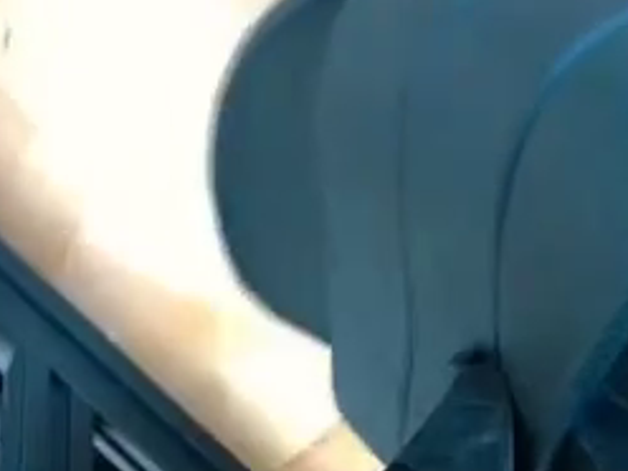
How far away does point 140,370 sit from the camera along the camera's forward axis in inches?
10.64

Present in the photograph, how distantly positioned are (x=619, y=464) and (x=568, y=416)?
0.011 m

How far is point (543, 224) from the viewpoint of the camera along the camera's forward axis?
0.098 meters

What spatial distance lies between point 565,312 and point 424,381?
0.042 metres

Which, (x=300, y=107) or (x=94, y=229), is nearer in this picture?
(x=300, y=107)

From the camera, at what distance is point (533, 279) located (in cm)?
9.7

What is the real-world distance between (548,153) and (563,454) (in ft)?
0.133

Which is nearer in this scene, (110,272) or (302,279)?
(302,279)

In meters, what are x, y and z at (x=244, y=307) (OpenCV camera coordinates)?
(-0.018, 0.020, 0.230)

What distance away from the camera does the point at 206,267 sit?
0.752 feet

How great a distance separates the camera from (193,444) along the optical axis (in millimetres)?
268

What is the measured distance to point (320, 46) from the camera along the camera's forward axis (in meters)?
0.169

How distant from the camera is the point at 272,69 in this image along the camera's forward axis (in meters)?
0.179

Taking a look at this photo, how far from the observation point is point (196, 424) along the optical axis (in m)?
0.270

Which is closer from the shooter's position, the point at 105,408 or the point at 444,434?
the point at 444,434

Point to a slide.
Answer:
(439, 140)

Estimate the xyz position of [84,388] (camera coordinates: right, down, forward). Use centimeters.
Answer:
(-7.1, 4.8, 26.6)

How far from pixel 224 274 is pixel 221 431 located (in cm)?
6.6
